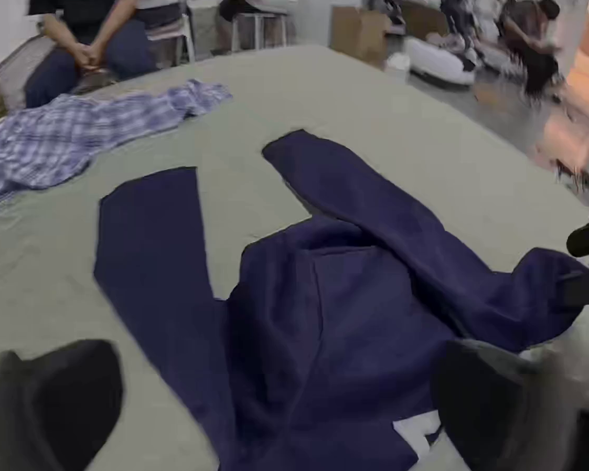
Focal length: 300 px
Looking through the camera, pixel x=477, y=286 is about 28.9 centimeters away.
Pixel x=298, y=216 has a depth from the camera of 38.5 centimeters.
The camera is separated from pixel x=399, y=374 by 23.7 centimeters.
